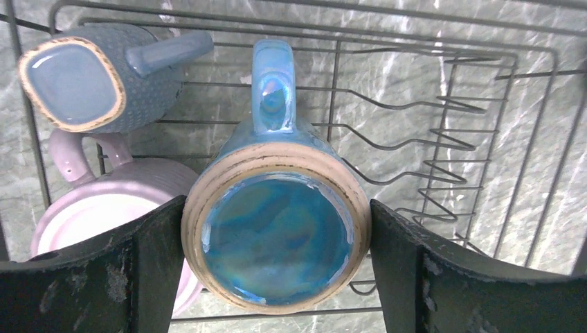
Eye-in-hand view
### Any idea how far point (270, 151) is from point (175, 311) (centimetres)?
about 14.3 cm

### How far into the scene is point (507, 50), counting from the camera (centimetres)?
about 28.7 cm

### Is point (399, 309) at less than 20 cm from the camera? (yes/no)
yes

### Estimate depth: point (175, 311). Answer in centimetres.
about 19.5 cm

